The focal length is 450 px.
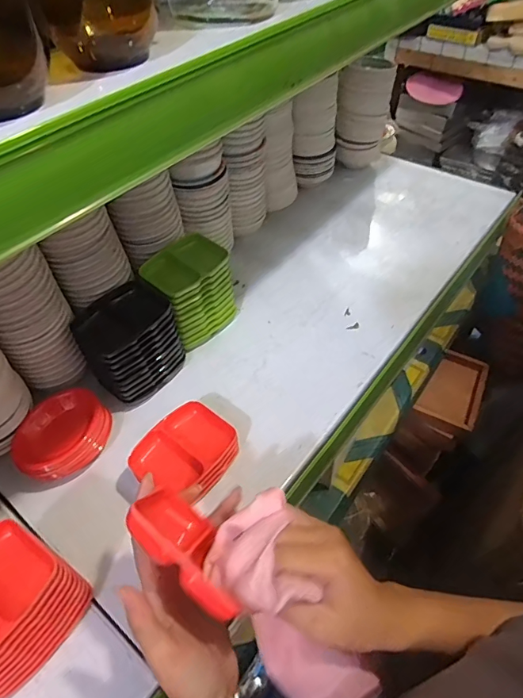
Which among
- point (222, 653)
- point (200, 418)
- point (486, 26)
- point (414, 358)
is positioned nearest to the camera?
point (222, 653)

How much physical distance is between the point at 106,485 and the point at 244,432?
0.526 feet

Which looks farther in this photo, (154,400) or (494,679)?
(154,400)

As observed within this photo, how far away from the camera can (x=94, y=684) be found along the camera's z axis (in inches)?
14.47

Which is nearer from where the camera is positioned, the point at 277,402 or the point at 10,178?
the point at 10,178

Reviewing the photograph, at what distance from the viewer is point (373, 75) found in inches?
29.55

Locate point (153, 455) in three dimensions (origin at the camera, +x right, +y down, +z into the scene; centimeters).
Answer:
(-10.9, 10.8, 45.1)

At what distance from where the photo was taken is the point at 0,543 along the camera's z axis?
1.154ft

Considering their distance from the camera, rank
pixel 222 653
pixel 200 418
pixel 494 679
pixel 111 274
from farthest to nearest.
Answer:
pixel 111 274
pixel 200 418
pixel 222 653
pixel 494 679

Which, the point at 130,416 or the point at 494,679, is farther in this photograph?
the point at 130,416

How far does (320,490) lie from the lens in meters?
0.593

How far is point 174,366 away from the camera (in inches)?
21.88

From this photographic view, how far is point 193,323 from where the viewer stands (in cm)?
56.5

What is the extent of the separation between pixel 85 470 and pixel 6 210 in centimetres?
34.7

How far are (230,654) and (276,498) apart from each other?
4.63 inches

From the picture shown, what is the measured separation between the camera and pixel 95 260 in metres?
0.498

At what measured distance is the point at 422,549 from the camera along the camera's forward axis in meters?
1.193

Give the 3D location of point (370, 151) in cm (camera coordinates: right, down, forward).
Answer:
(20.7, -37.6, 84.8)

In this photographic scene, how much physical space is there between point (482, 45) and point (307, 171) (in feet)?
5.316

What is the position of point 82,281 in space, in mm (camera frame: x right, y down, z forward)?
(-204, -77, 506)

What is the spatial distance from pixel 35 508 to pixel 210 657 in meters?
0.263

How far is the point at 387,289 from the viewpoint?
25.73 inches

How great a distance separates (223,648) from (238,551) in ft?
0.275
